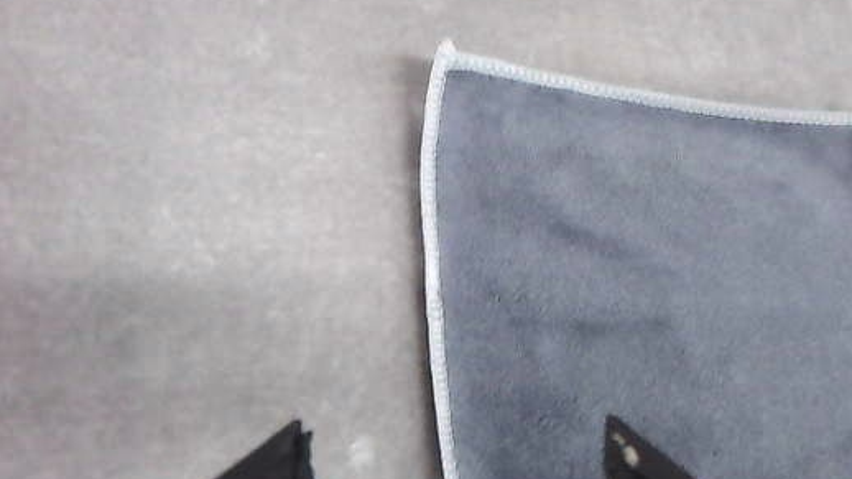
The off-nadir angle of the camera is 30 degrees.
